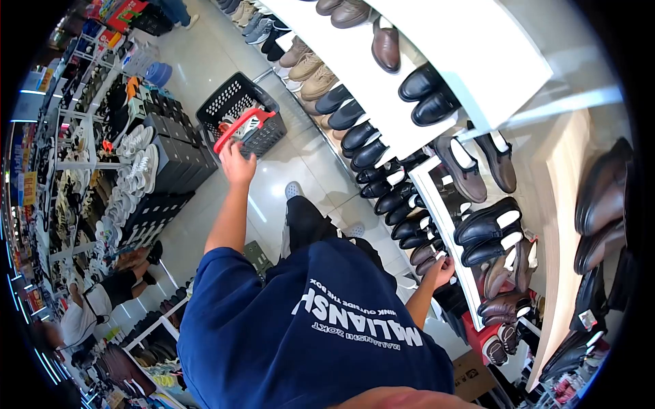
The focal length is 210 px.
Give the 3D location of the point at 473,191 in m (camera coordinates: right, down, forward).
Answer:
(0.509, -0.059, 0.556)

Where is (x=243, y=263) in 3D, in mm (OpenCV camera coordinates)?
(-153, 108, 388)

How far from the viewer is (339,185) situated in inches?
57.31

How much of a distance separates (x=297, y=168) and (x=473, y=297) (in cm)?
131.9

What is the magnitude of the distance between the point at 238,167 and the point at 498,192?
2.815ft

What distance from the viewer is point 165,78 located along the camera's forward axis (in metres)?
1.254

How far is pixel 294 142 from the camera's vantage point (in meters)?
1.434

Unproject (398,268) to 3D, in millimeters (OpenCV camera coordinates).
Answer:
(592, 446, 1454)

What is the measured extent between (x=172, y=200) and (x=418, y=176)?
1.592 meters

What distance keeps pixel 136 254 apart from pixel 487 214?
7.820 ft

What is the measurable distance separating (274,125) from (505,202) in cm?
113.9

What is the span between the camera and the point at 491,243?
527 millimetres

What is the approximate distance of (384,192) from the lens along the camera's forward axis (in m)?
1.091

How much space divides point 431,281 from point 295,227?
1.622 ft

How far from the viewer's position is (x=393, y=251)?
4.720 feet

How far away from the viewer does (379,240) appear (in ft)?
4.780

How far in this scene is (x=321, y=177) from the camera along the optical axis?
1.435m

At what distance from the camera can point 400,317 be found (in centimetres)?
31.1
